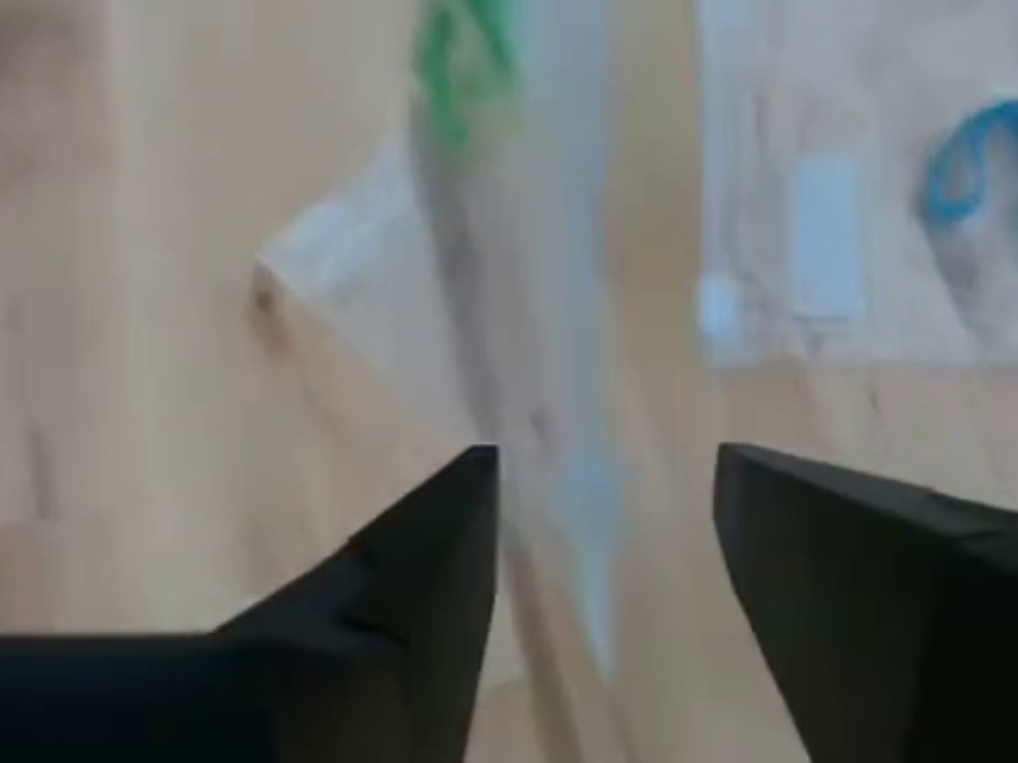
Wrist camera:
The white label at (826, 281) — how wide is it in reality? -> about 0.7 inches
